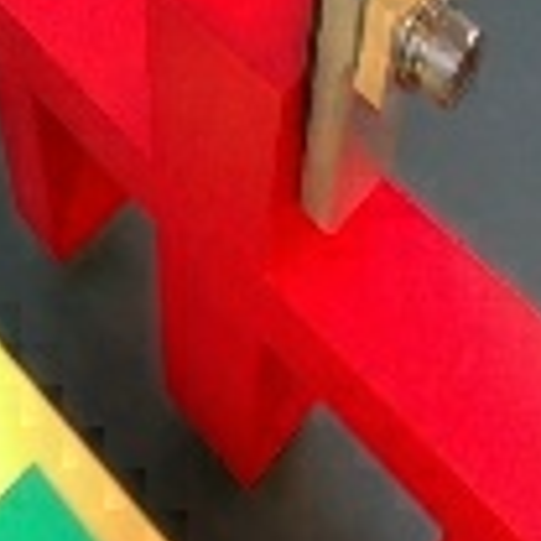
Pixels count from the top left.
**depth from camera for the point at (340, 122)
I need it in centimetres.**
13.0 centimetres

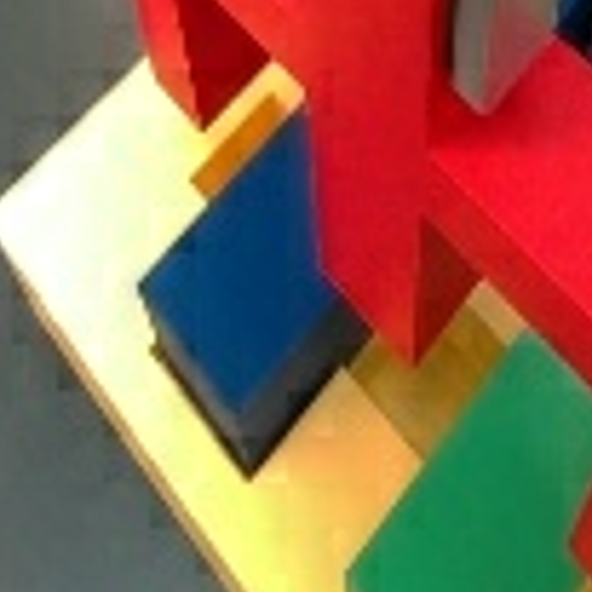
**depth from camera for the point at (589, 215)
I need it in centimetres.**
14.3 centimetres

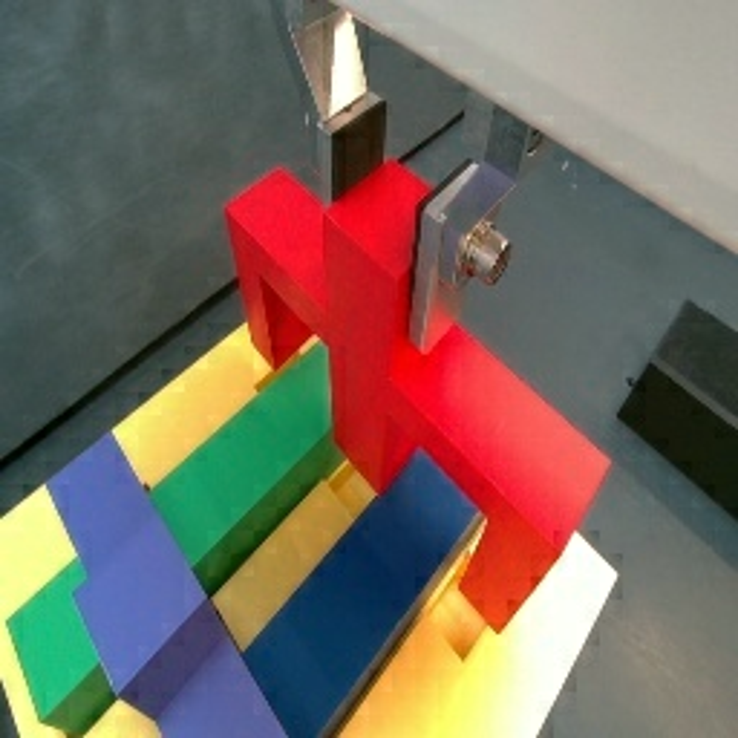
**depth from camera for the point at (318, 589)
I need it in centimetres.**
19.0 centimetres

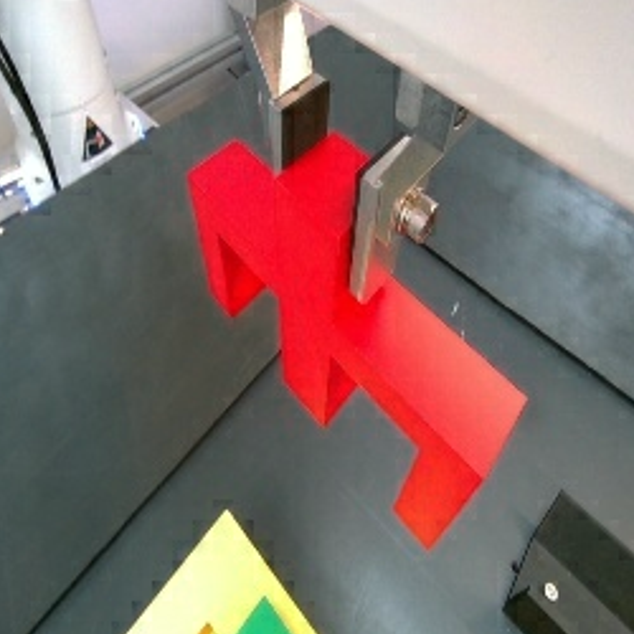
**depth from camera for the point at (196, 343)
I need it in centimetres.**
38.2 centimetres

